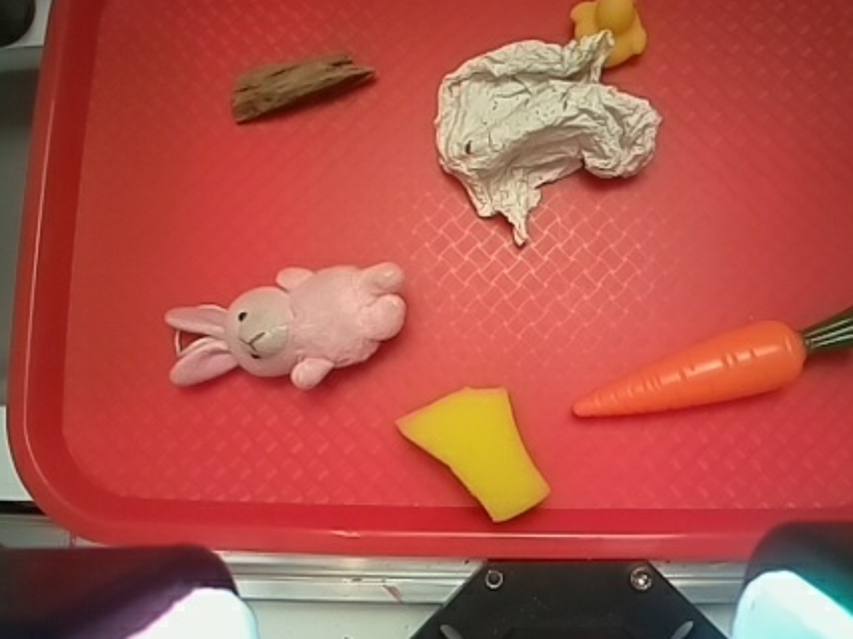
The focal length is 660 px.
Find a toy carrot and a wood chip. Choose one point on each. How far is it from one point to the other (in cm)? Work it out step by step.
Toy carrot: at (717, 371), depth ≈ 26.6 cm
Wood chip: at (299, 85), depth ≈ 29.2 cm
Offset across the image ≈ 21.8 cm
Depth offset = 29.2 - 26.6 = 2.6 cm
Straight-line distance = √(offset across the image² + depth offset²) = √(21.8² + 2.6²) = 22.0 cm
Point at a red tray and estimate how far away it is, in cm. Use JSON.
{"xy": [765, 179], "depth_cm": 29.3}
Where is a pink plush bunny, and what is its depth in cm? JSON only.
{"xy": [283, 321], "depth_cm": 26.3}
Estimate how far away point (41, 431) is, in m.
0.28
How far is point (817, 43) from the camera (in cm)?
30.1
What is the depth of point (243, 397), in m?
0.29
